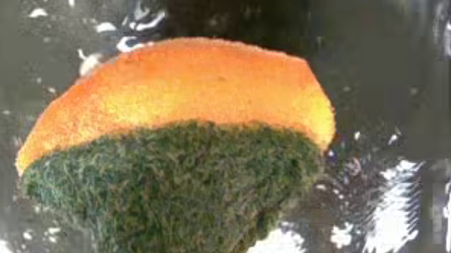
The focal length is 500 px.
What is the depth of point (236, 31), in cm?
14.8
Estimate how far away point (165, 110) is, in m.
0.081
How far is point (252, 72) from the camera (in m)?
0.087
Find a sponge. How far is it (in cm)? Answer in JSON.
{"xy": [172, 150], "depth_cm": 7.8}
